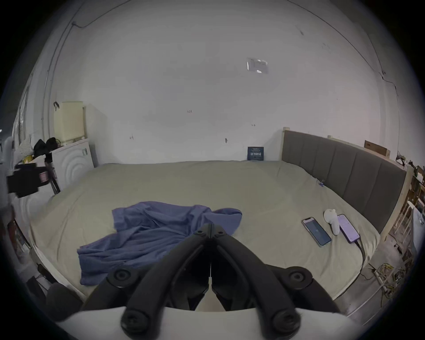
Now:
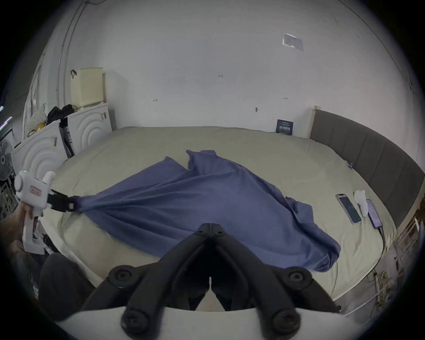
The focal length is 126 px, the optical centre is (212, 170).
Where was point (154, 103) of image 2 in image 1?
[131, 140]
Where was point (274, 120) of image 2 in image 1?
[244, 148]
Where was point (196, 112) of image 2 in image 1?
[170, 148]
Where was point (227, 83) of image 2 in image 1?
[197, 118]
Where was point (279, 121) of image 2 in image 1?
[249, 148]
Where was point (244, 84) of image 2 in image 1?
[213, 117]
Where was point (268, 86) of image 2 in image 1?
[236, 116]
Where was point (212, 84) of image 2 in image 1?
[183, 120]
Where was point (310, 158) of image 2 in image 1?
[278, 184]
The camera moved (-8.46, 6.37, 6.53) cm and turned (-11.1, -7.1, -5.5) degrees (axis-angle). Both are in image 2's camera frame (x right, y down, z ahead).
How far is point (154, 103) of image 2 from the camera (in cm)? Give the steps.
Same point in image 1: (131, 140)
Lens distortion: too large to triangulate
Estimated depth ≈ 106.0 cm
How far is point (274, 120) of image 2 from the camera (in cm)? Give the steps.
Same point in image 1: (244, 148)
Lens distortion: too large to triangulate
Estimated depth ≈ 104.1 cm
